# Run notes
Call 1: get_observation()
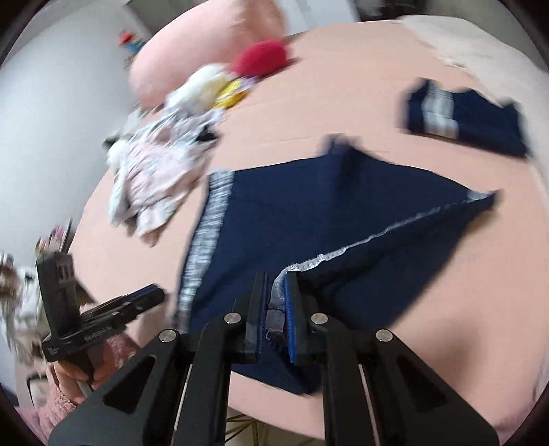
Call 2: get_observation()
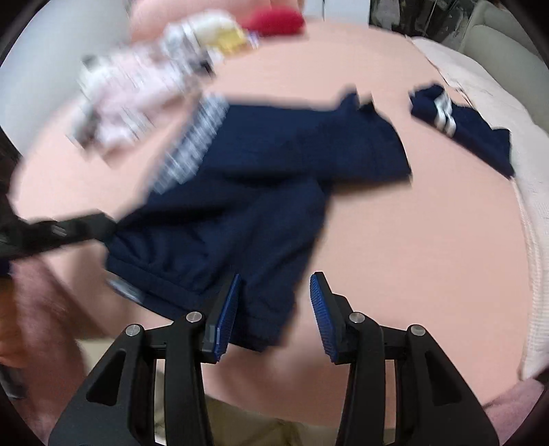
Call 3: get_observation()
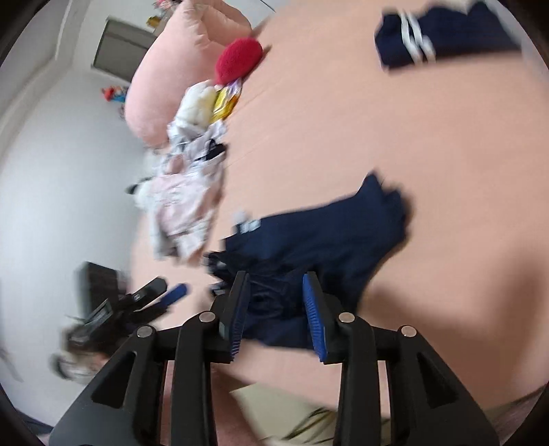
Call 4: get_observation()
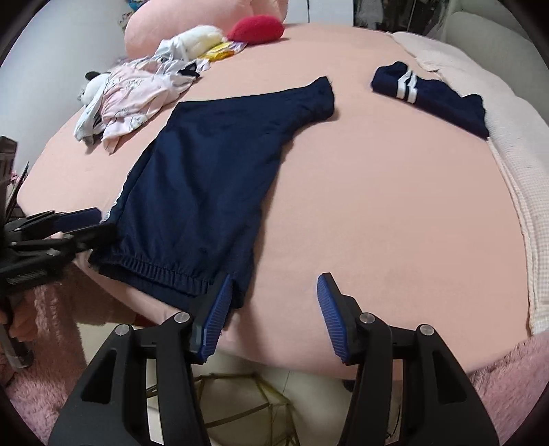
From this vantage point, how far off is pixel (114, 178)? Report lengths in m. Looks like 0.23 m.
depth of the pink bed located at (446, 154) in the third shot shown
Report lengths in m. 0.12 m from the camera.
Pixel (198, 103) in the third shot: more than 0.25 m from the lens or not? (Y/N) Y
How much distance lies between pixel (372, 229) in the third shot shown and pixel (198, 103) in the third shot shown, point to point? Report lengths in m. I'd say 0.58 m.
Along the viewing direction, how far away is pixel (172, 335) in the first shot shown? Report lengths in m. Roughly 0.07 m.
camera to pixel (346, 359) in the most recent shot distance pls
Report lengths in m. 0.06 m or so.
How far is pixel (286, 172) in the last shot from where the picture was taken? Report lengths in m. That's 0.19 m.
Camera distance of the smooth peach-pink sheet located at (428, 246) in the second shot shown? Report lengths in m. Around 0.15 m.
